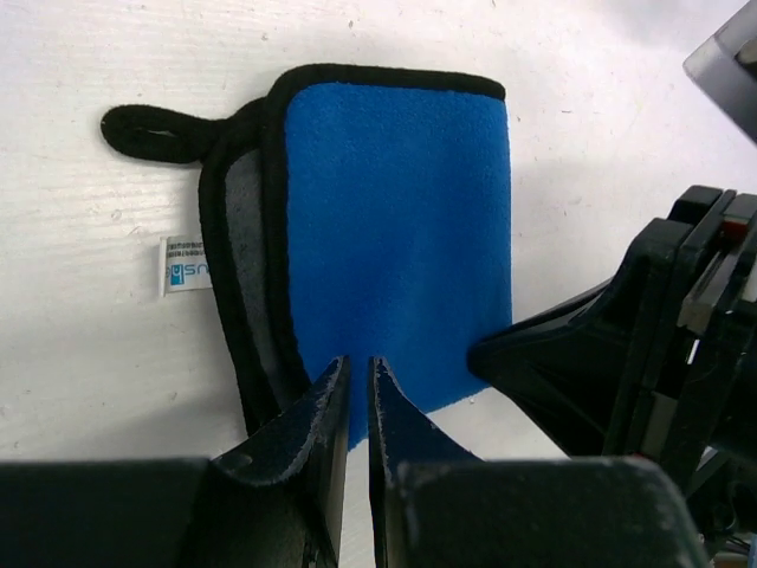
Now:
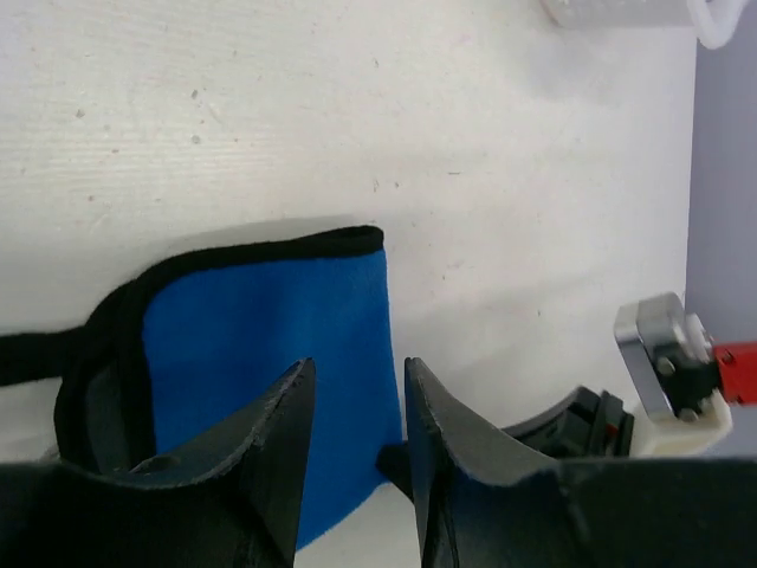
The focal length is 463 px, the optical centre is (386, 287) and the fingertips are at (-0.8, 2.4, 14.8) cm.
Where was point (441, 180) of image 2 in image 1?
[556, 118]
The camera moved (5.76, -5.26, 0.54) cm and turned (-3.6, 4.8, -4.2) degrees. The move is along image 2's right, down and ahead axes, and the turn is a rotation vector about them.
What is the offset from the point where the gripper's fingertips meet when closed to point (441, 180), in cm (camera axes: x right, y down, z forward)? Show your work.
Match in image 1: (556, 118)
Lens distortion: small
Without the rotation = (556, 118) rotated by (3.6, -4.8, 4.2) degrees = (530, 101)
Disparity in x = 530 - 441 = 89 px
Pixels from centre = 530 - 386 = 144 px
Depth = (focal length · move right - pixels from centre · move ahead) / disparity = (463 · 5.76 - 144 · 0.54) / 89 = (2666.88 - 77.76) / 89 = 2589.12 / 89 = 29.1 cm
Right of the camera = (x - centre x) · depth / focal length = (441 - 386) · 29.1 / 463 = 3.5 cm
Down from the camera = (y - centre y) · depth / focal length = (180 - 287) · 29.1 / 463 = -6.7 cm
Offset = (right, down, depth) - fingertips = (3.5, -6.7, 29.1) - (-0.8, 2.4, 14.8) = (4.3, -9.1, 14.3) cm
Would the fingertips close on that exact spot? no
